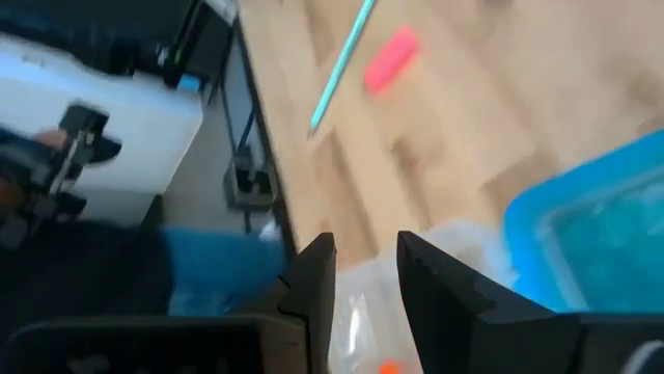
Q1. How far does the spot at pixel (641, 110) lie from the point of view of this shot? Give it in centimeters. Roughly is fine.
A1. 15 cm

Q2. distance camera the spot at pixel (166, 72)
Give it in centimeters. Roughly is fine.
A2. 69 cm

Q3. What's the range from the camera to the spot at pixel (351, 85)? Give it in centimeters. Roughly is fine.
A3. 29 cm

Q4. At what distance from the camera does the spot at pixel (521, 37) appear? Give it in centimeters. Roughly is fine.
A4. 19 cm

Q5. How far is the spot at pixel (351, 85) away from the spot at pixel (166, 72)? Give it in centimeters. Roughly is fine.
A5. 56 cm

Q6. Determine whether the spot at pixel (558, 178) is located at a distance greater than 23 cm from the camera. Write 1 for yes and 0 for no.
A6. 0

